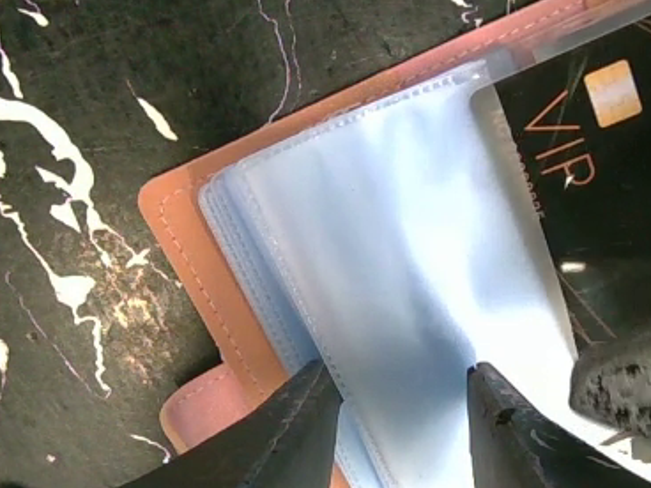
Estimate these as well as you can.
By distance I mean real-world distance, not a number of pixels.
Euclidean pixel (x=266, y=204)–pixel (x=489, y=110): 50 mm
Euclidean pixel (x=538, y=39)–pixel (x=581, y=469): 97 mm
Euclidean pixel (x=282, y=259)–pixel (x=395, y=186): 27 mm
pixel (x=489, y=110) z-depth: 142 mm
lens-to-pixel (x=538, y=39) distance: 146 mm
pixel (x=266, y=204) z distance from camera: 137 mm
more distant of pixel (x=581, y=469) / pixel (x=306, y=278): Pixel (x=306, y=278)
